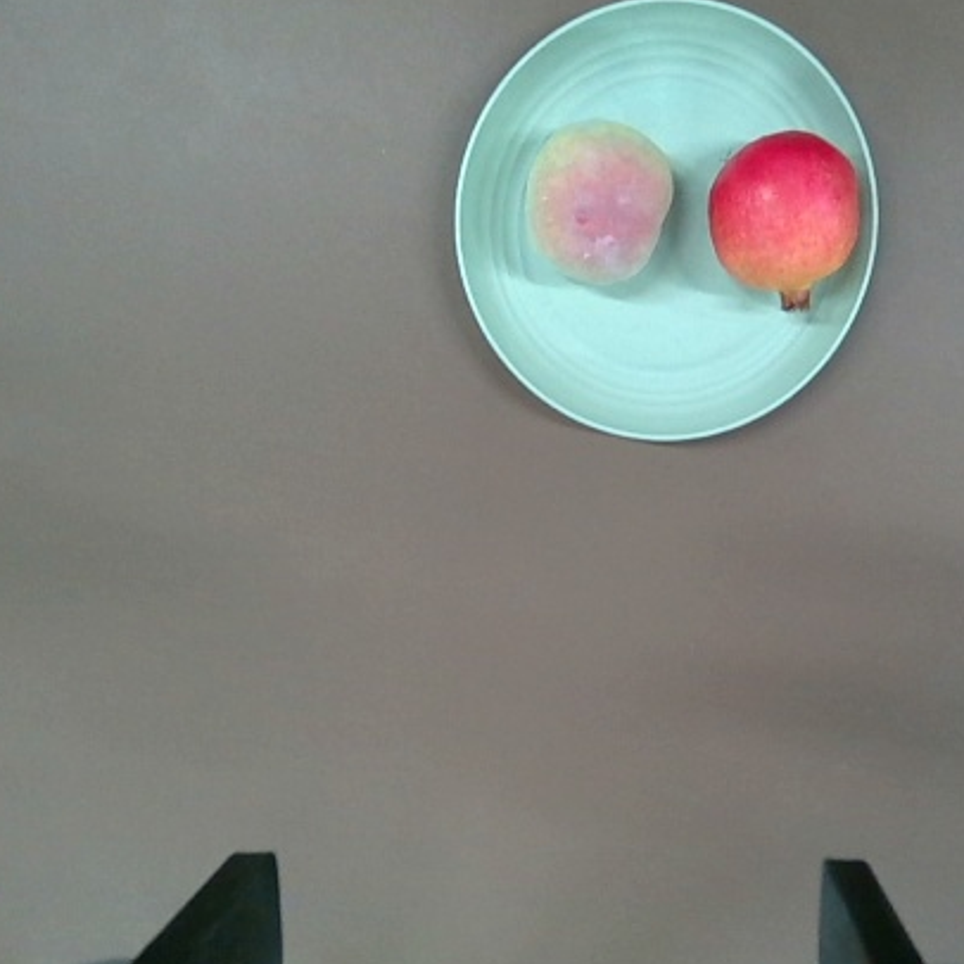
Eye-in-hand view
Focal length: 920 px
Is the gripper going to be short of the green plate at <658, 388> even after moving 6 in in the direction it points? Yes.
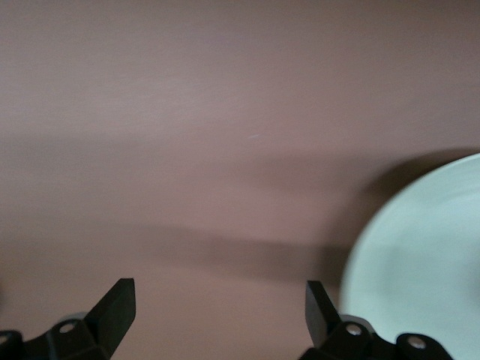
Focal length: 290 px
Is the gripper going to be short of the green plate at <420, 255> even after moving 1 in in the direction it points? Yes.
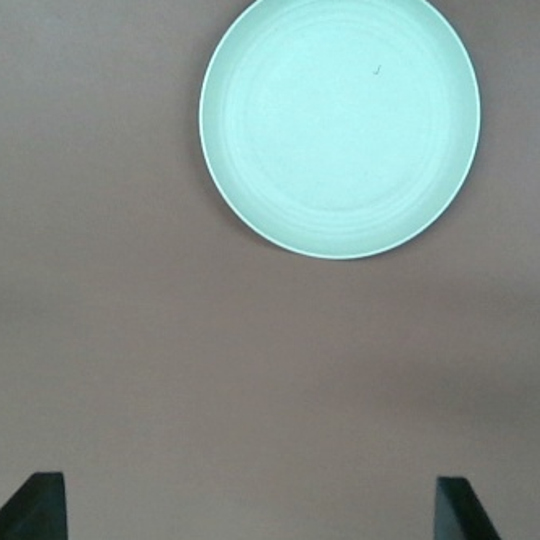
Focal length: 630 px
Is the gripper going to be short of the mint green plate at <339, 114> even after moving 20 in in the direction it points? No.
